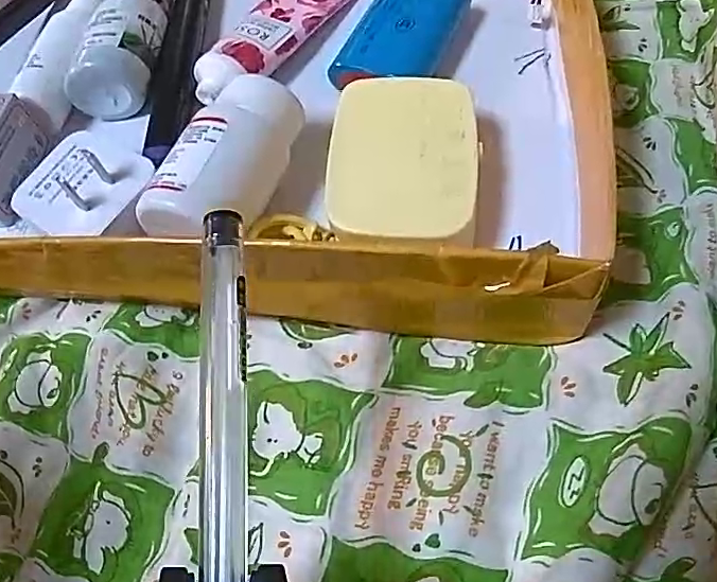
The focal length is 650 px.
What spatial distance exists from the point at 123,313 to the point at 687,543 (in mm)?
179

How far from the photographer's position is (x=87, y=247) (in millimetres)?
173

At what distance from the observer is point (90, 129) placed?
25.1 centimetres

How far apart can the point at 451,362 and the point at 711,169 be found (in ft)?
0.362

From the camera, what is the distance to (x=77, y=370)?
19.3cm

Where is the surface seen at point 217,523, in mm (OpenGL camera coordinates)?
(-23, -39, -102)

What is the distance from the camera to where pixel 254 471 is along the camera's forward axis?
0.167m

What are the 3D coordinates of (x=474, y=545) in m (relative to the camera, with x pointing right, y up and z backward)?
(0.030, -0.059, -0.147)

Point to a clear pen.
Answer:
(224, 450)

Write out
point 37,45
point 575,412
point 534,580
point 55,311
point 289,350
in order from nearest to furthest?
1. point 534,580
2. point 575,412
3. point 289,350
4. point 55,311
5. point 37,45

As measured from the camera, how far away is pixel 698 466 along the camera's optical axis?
15.3 cm

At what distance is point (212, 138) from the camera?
191 millimetres

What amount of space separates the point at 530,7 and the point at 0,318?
0.797 ft

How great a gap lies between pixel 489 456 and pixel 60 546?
4.85 inches

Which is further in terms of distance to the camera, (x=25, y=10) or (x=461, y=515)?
(x=25, y=10)

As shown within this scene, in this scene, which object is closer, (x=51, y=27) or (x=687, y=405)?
(x=687, y=405)

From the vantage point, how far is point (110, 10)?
0.242 metres

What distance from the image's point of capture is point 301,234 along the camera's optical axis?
203 millimetres
